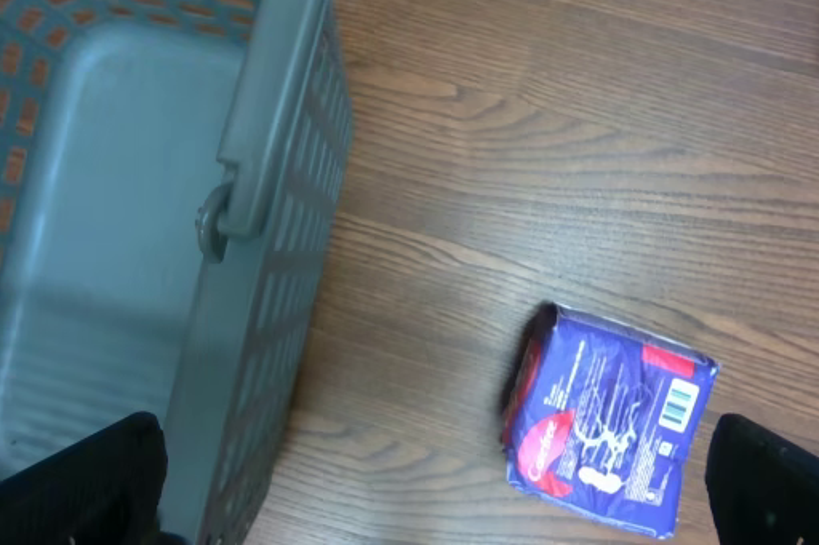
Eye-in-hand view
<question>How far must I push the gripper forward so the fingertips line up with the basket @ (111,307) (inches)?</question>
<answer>Around 11.1 inches forward.</answer>
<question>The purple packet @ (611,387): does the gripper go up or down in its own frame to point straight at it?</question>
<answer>The gripper should go down.</answer>
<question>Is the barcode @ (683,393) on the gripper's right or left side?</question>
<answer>The barcode @ (683,393)? right.</answer>
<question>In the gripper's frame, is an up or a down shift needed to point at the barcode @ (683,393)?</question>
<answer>Go down.</answer>
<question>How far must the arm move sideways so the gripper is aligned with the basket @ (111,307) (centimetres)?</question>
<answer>From here, 25.3 centimetres left.</answer>
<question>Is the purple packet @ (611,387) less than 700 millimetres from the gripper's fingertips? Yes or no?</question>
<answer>yes</answer>
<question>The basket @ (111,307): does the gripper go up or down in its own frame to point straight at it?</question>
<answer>Move down.</answer>
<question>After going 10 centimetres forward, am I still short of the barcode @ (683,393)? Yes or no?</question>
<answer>yes</answer>
